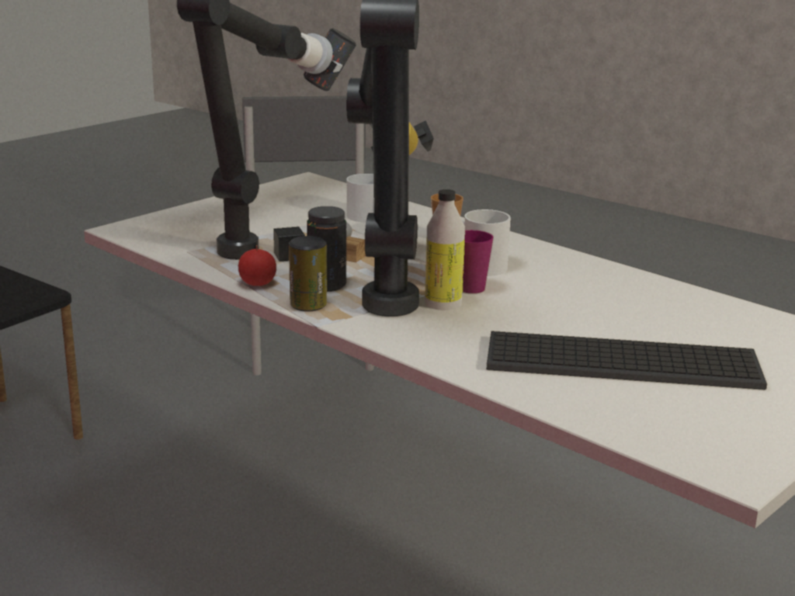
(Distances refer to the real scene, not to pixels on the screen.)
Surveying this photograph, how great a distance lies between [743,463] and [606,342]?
38.0cm

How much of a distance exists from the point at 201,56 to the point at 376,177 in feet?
1.41

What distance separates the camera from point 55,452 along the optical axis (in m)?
3.35

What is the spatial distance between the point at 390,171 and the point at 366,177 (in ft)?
2.10

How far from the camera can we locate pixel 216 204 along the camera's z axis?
260.1 cm

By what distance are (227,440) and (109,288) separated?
135.4 centimetres

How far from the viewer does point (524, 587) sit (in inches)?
109.77

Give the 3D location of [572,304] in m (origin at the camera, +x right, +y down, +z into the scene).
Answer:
(0.318, 0.012, 2.087)

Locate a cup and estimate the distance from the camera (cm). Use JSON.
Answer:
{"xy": [476, 260], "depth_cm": 209.2}

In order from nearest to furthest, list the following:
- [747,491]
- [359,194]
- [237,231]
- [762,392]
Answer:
[747,491], [762,392], [237,231], [359,194]

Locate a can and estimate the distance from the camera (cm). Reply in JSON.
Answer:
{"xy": [307, 273], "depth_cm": 200.1}

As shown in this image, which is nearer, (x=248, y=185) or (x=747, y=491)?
(x=747, y=491)

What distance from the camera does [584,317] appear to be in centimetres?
203.2

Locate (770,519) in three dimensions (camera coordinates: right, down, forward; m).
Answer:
(1.003, 0.596, 3.085)

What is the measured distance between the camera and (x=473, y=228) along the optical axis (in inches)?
86.07

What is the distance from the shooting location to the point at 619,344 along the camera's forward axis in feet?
6.19

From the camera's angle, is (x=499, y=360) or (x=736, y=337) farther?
(x=736, y=337)

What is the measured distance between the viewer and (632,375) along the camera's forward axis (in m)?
1.80

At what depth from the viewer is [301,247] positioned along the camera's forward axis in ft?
6.52
